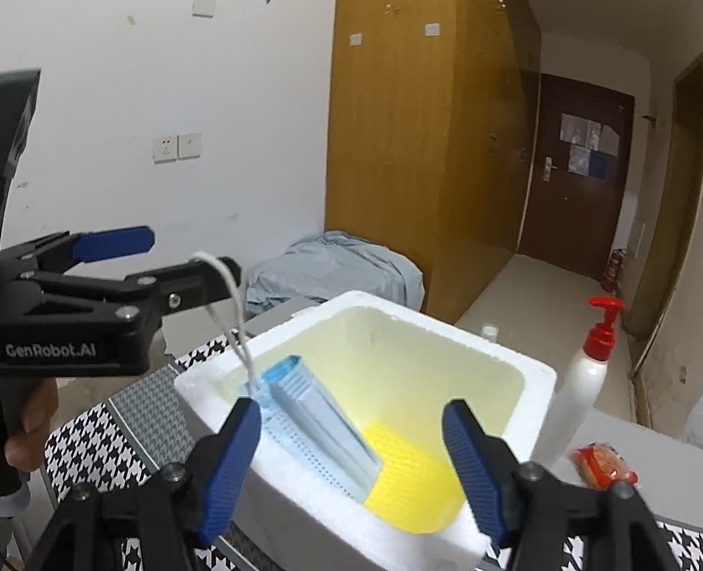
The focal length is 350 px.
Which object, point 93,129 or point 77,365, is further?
point 93,129

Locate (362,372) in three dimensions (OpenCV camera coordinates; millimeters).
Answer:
(10, 74, 287)

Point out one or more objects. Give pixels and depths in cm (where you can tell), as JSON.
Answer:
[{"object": "foam box", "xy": [535, 376], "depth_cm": 19.1}, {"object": "blue face mask", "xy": [320, 426]}]

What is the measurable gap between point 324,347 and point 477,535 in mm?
175

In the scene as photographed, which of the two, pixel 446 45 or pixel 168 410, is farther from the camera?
pixel 446 45

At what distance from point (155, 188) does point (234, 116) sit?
38.6 centimetres

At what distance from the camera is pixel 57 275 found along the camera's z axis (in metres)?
0.095

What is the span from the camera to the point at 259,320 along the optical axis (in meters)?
0.547

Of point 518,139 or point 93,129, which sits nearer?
point 93,129

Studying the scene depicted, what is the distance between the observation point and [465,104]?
123.3 centimetres

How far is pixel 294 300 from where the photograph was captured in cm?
61.1

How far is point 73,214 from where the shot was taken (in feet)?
2.375

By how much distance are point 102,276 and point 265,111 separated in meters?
0.832

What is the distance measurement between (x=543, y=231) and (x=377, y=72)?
2767 mm

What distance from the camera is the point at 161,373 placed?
0.402 m

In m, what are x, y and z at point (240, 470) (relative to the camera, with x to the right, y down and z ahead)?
(-0.034, 0.055, 0.089)

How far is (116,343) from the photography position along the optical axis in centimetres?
7.6

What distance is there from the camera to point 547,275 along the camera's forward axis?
2.933 m
